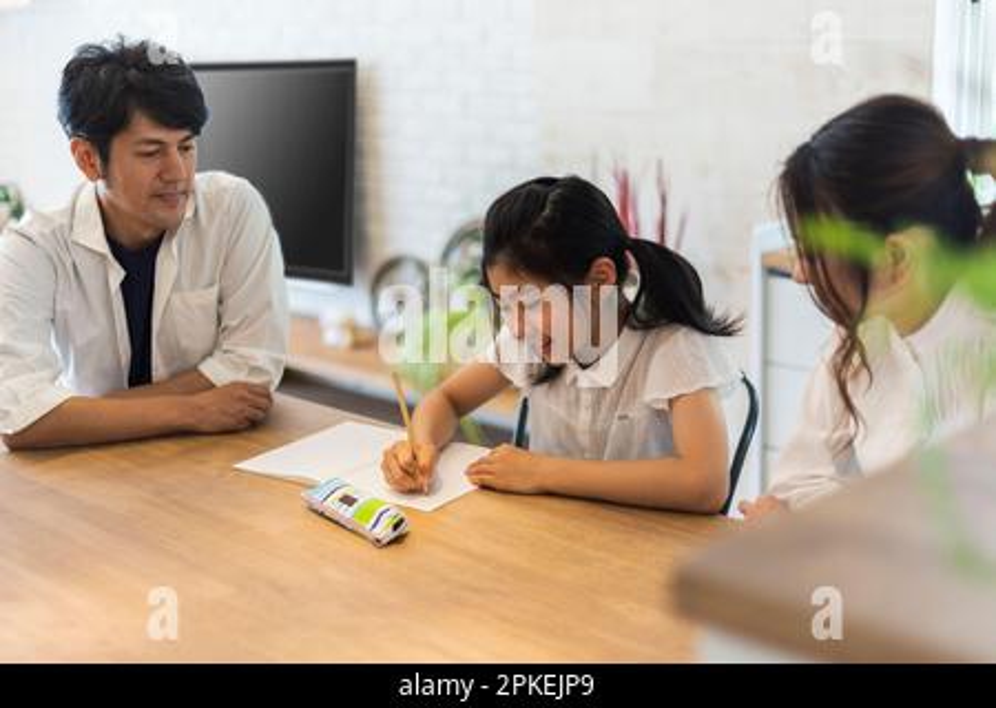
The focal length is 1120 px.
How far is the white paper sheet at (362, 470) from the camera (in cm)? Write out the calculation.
Endpoints: (235, 467), (486, 449)
True size ≈ 39.1 cm
Size in pixels = √((486 − 235)² + (467 − 449)²) = 252 px
Distance from the camera = focal length × true size / size in pixels = 1120 × 39.1 / 252 = 173.8 cm
